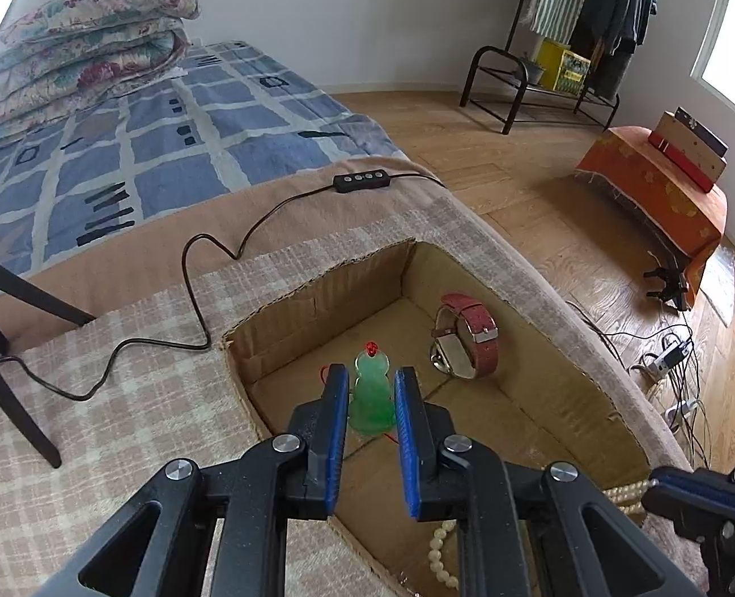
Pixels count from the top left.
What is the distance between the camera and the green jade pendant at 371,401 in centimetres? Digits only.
11.8

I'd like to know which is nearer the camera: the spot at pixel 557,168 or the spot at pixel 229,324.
spot at pixel 229,324

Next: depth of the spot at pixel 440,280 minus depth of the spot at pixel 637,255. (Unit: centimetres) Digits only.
-76.6

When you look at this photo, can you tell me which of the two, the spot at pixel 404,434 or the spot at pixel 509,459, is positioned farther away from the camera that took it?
spot at pixel 509,459

